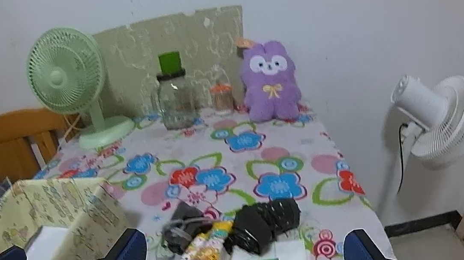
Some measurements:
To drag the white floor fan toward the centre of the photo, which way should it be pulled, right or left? left
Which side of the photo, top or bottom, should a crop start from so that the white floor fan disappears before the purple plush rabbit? bottom
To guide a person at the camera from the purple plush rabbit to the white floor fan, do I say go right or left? right
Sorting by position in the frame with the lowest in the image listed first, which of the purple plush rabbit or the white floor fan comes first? the white floor fan
